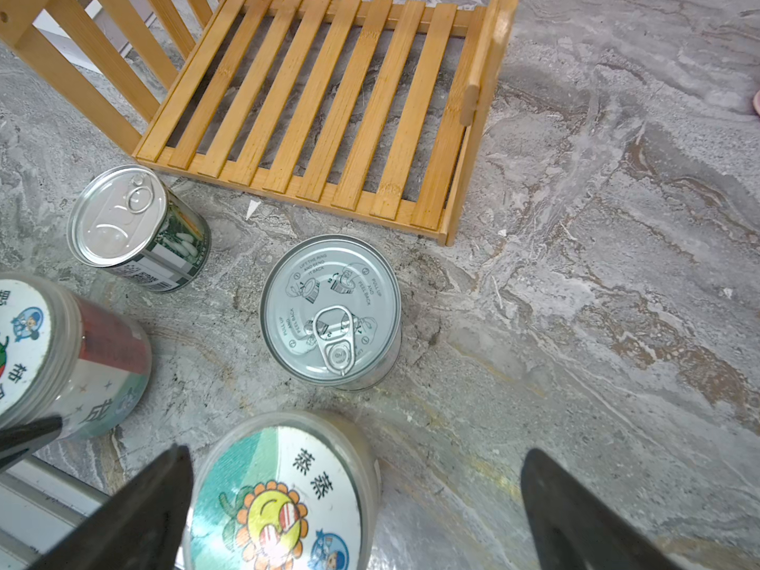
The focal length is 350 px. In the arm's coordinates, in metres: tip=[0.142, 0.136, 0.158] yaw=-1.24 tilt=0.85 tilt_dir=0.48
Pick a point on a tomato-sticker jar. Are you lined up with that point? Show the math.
Tomato-sticker jar: at (18, 354)
Going straight down, the gripper lands at: (394, 436)
Gap right in the picture: about -0.181 m
Gap up in the picture: about 0.037 m
Picture right, in the arm's axes = (cos(yaw), sin(yaw)) = (cos(-1.24), sin(-1.24)) = (0.325, -0.946)
Picture up, in the arm's axes = (-sin(yaw), cos(yaw)) = (0.946, 0.325)
Move = gap right * picture right + gap up * picture up = -0.181 * (0.325, -0.946) + 0.037 * (0.946, 0.325) = (-0.024, 0.183) m
Goal = tip + move = (0.142, 0.136) + (-0.024, 0.183) = (0.118, 0.319) m
Distance to move = sqrt((-0.024)^2 + 0.183^2) = 0.185 m
Lined up (within 0.02 m)? 0.185 >= 0.02, so no
